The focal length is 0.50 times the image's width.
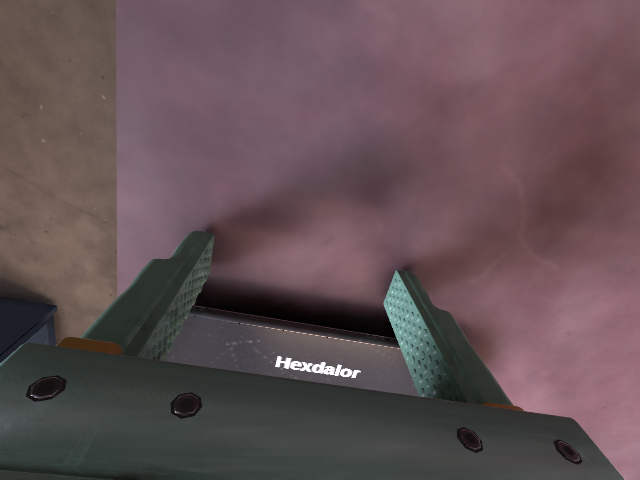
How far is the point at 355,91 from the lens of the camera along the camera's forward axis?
12.6cm

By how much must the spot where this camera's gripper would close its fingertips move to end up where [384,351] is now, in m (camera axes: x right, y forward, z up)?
(0.038, 0.003, -0.038)

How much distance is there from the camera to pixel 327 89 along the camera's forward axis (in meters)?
0.12

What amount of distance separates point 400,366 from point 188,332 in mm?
100

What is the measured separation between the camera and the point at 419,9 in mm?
116

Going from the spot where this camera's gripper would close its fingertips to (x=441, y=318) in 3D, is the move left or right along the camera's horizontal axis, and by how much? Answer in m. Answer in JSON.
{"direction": "right", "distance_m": 0.052}

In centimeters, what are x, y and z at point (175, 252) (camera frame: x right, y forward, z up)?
(-5.3, 12.1, -0.5)

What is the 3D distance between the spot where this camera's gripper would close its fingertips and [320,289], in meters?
0.01

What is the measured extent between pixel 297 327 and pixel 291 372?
2.6 centimetres

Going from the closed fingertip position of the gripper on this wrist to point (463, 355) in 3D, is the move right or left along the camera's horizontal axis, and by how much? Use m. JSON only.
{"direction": "right", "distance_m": 0.053}

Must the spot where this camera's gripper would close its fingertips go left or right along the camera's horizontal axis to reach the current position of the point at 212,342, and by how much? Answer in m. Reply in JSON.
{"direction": "left", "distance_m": 0.041}

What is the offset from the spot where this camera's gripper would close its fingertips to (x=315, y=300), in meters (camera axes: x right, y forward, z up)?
(0.005, 0.011, -0.016)

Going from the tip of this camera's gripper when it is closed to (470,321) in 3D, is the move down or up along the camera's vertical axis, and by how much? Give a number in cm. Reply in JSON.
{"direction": "down", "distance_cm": 2.9}

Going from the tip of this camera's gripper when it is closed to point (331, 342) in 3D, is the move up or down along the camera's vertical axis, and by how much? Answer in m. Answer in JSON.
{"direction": "down", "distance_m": 0.033}

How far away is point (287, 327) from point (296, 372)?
0.087 ft

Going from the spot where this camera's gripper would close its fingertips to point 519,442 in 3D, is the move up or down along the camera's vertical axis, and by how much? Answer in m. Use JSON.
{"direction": "down", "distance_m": 0.024}

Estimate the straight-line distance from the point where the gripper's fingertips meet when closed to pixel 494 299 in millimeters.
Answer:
99

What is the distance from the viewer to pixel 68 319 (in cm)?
93.6

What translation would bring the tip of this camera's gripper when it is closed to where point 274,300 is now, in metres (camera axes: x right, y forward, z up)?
(-0.015, 0.010, -0.016)

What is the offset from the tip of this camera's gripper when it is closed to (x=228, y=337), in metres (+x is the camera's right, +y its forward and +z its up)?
(-0.034, -0.004, -0.029)
